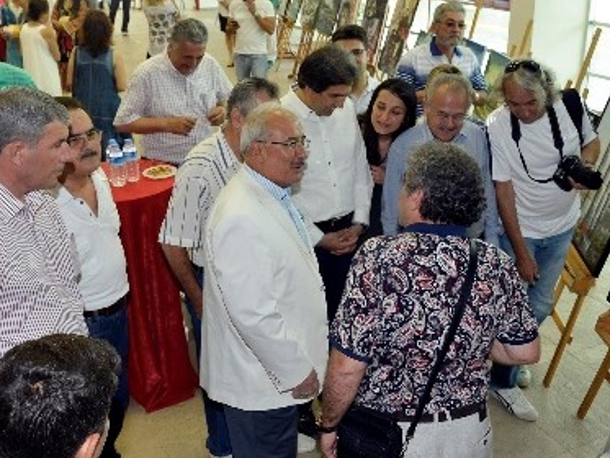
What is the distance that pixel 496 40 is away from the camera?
980 cm

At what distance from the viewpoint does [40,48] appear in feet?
21.1

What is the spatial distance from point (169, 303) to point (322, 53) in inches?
56.6

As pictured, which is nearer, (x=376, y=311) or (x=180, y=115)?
(x=376, y=311)

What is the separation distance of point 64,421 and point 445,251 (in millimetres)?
991

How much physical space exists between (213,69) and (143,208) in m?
1.18

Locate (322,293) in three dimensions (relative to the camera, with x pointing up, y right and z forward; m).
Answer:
(-0.20, 0.06, 2.45)

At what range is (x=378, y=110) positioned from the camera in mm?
3726

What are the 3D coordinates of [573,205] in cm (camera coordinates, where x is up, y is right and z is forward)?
(11, 127, 366)

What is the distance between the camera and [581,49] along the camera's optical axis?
26.6 ft

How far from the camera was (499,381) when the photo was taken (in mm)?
3841

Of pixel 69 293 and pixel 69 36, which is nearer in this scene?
pixel 69 293

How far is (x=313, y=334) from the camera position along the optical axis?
2422mm

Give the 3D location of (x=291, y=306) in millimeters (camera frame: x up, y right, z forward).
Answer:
(-233, -39, 2321)

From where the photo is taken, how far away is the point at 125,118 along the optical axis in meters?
4.25

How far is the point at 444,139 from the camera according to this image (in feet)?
10.7

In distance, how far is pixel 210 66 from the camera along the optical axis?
14.5 ft

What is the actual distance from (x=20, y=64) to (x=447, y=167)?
7001 mm

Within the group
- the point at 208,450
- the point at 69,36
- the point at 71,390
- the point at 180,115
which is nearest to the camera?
the point at 71,390

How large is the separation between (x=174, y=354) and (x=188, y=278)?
1047 millimetres

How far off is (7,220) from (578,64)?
7339 mm

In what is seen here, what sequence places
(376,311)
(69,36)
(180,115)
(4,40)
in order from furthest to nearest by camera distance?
1. (4,40)
2. (69,36)
3. (180,115)
4. (376,311)

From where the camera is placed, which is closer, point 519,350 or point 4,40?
point 519,350
